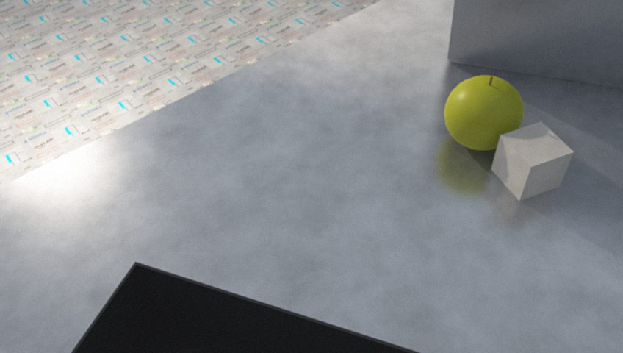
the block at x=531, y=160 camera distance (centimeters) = 53.4
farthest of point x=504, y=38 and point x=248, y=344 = point x=504, y=38
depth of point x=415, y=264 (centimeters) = 51.8
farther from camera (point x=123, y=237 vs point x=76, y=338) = point x=123, y=237
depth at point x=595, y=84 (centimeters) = 68.6
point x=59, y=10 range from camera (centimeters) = 253.5
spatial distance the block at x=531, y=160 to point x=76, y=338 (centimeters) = 45.6
